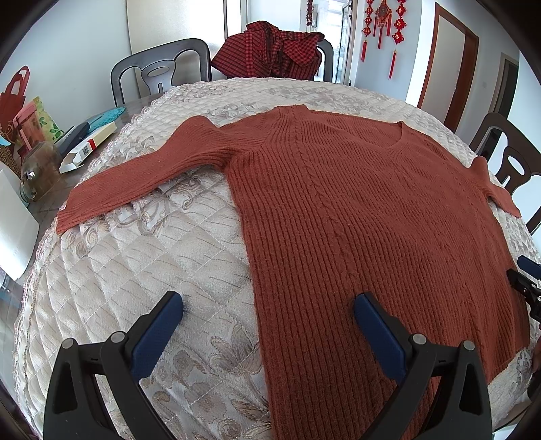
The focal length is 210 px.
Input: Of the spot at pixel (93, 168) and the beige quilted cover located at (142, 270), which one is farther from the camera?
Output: The spot at pixel (93, 168)
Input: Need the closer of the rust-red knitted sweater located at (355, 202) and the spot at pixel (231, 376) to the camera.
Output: The spot at pixel (231, 376)
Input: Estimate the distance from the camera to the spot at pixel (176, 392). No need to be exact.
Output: 75 millimetres
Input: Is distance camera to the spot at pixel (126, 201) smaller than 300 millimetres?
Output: Yes
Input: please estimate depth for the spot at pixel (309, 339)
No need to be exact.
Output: 92 millimetres
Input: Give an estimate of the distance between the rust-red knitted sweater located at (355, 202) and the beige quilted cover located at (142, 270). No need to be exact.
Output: 159 millimetres
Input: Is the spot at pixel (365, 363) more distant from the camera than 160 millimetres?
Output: No
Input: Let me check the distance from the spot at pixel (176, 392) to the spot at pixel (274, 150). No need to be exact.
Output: 197 millimetres
